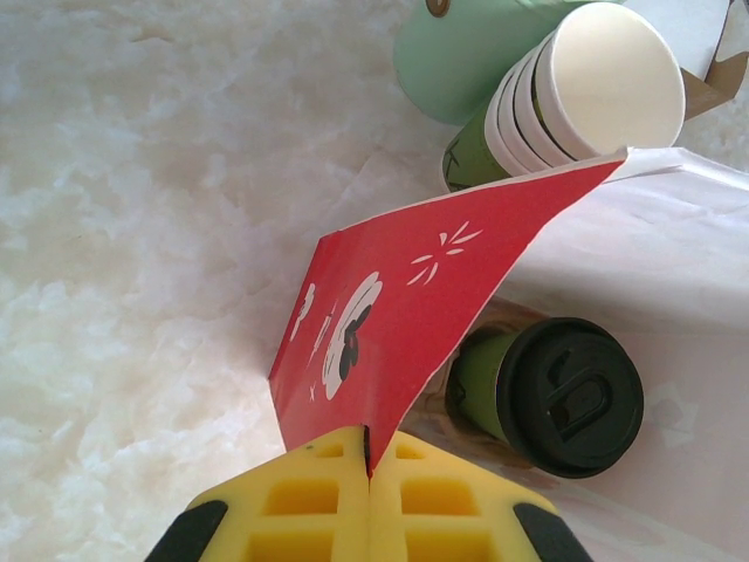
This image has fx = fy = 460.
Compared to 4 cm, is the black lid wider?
yes
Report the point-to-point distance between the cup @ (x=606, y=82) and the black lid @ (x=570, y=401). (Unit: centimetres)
16.7 cm
